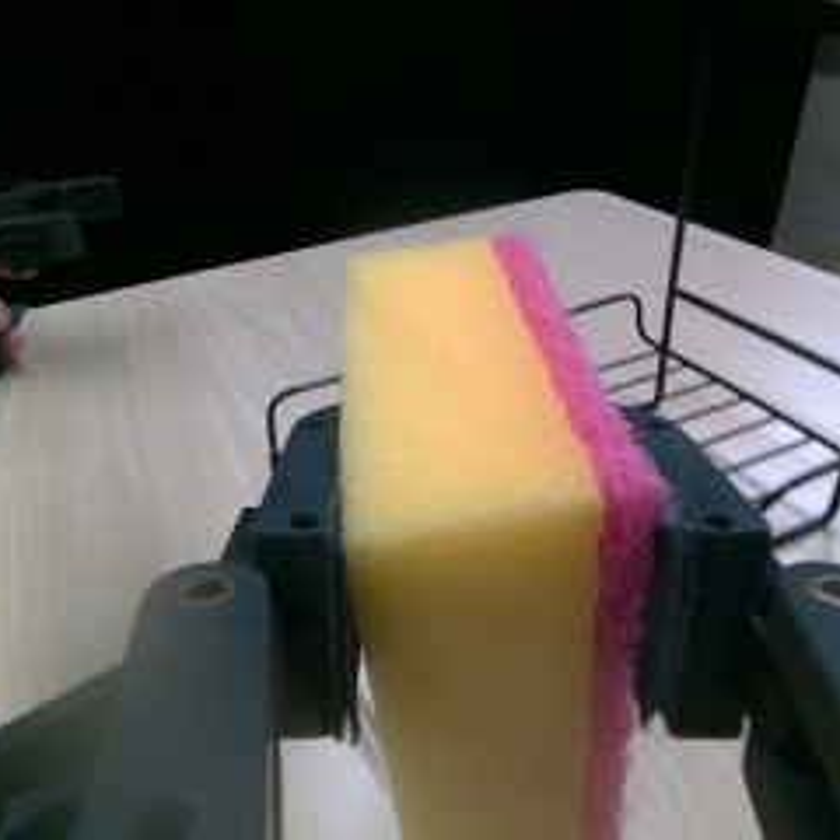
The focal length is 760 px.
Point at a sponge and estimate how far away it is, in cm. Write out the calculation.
Pixel: (502, 484)
Opposite edges: (344, 537), (652, 537)
Span in the image = 652 − 344 = 308 px
True span ≈ 3.0 cm
Depth = focal length × true span ÷ span in the image = 760 × 3.0 ÷ 308 = 7.4 cm
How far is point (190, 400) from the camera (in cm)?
42.9
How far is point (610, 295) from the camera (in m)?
0.50
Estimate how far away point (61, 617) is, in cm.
29.3
